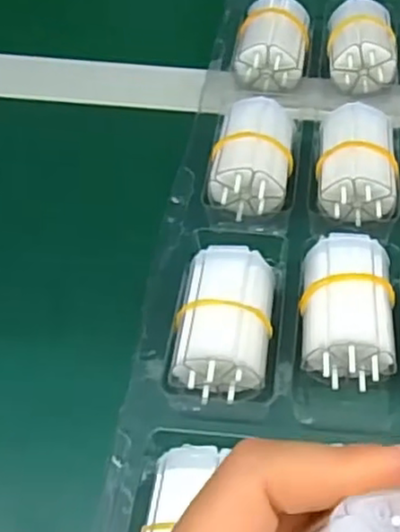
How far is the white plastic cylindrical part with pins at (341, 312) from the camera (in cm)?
28.8
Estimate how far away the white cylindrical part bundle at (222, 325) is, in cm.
28.2
